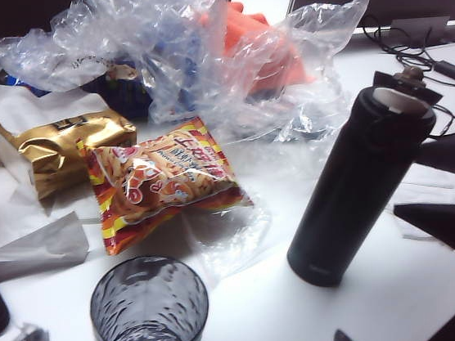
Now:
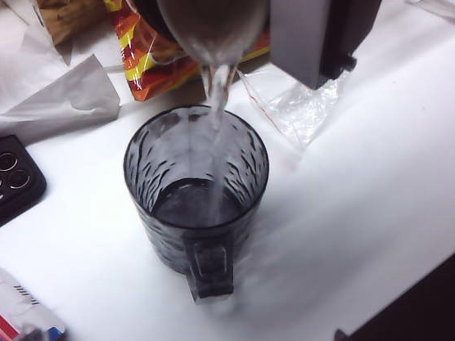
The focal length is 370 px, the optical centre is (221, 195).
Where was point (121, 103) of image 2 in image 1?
[90, 249]
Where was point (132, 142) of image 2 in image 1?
[100, 283]
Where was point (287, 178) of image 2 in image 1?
[229, 319]
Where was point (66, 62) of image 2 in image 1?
[47, 213]
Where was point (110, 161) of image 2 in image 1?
[72, 300]
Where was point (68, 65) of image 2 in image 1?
[48, 216]
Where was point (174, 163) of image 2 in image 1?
[131, 302]
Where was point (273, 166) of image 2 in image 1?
[217, 308]
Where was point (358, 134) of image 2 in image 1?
[288, 283]
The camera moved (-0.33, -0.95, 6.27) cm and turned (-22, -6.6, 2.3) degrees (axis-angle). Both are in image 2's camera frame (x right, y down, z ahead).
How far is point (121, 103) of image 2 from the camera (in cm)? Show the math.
Same point in image 1: (90, 249)
Lens distortion: small
Corrected for the turn = (90, 249) rotated by (22, 6.6, -2.3) degrees = (134, 110)
Parallax in x = 134 - 121 = 13 px
Pixels from centre = 134 - 221 = -87 px
Depth = (focal length × move right - pixels from centre × move ahead) / parallax = (370 × (-0.33) - (-87) × 6.27) / 13 = (-122.1 - (-545.49)) / 13 = 423.39 / 13 = 32.6 cm
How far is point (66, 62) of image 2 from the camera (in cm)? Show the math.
Same point in image 1: (47, 213)
Lens distortion: small
Corrected for the turn = (47, 213) rotated by (22, 6.6, -2.3) degrees = (87, 75)
Parallax in x = 87 - 66 = 21 px
Pixels from centre = 87 - 221 = -134 px
Depth = (focal length × move right - pixels from centre × move ahead) / parallax = (370 × (-0.33) - (-134) × 6.27) / 21 = (-122.1 - (-840.18)) / 21 = 718.08 / 21 = 34.2 cm
